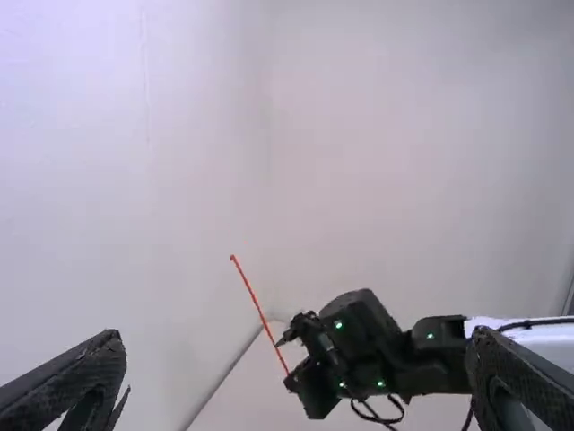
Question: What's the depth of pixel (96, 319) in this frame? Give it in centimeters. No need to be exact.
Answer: about 49 cm

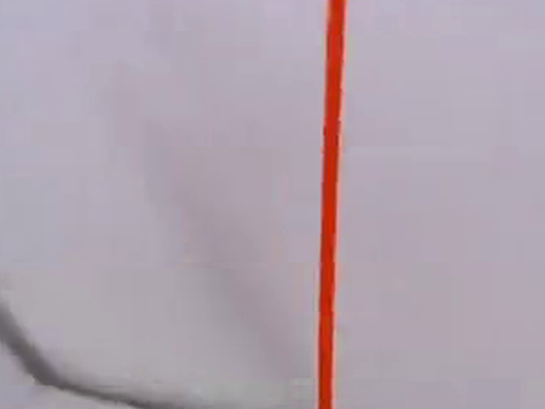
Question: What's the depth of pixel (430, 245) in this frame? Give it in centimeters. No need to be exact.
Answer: about 46 cm

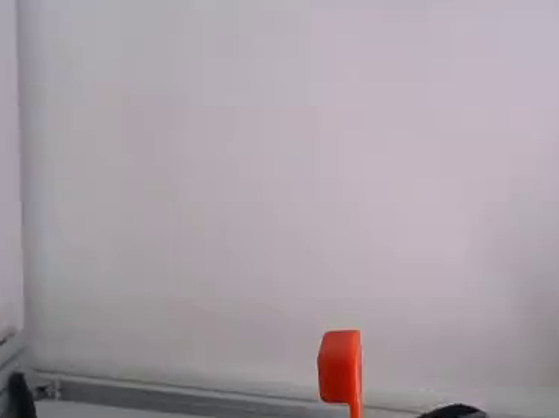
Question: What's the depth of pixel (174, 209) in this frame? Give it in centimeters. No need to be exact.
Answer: about 95 cm

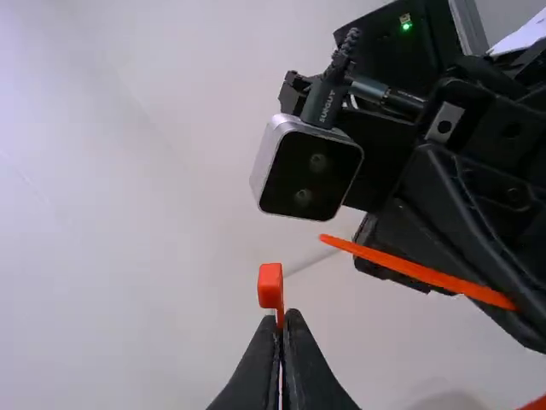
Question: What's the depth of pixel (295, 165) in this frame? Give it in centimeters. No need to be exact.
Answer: about 15 cm

